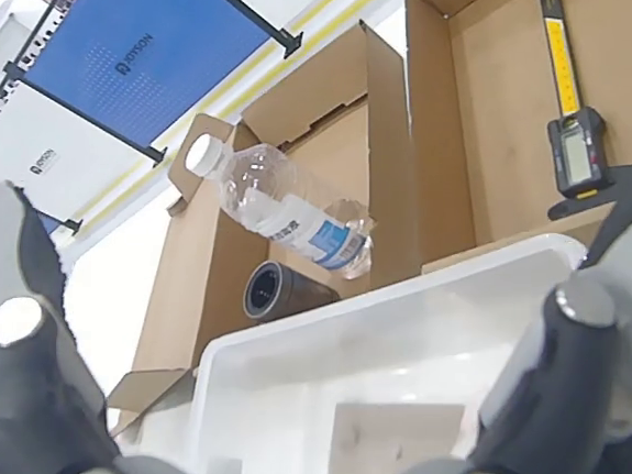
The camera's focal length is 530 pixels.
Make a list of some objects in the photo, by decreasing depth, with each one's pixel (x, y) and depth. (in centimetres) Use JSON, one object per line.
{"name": "cardboard box", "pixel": [341, 114], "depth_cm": 61.2}
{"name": "black cylinder", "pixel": [275, 290], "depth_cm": 42.9}
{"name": "clear plastic bottle", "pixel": [259, 186], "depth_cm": 39.1}

